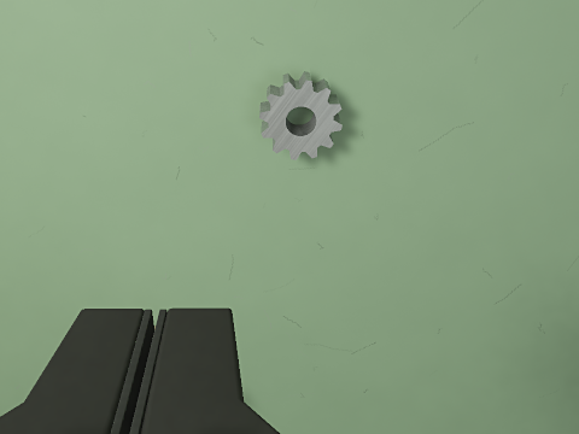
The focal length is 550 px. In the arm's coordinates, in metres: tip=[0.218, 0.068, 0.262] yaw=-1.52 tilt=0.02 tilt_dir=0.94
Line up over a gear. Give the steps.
Gear: pixel (304, 132)
Where the gripper would land: (238, 41)
Gap right in the image ≈ 0.035 m
Gap up in the image ≈ -0.044 m
Image right, in the arm's axes = (cos(yaw), sin(yaw)) = (cos(-1.52), sin(-1.52)) = (0.051, -0.999)
Image up, in the arm's axes = (-sin(yaw), cos(yaw)) = (0.999, 0.051)
Move = gap right × image right + gap up × image up = 0.035 × (0.051, -0.999) + (-0.044) × (0.999, 0.051) = (-0.042, -0.037) m
Goal = tip + move = (0.218, 0.068) + (-0.042, -0.037) = (0.176, 0.031) m
Length of the move = √((-0.042)² + (-0.037)²) = 0.056 m
Lined up already (within 0.02 m)? 0.056 ≥ 0.02, so no
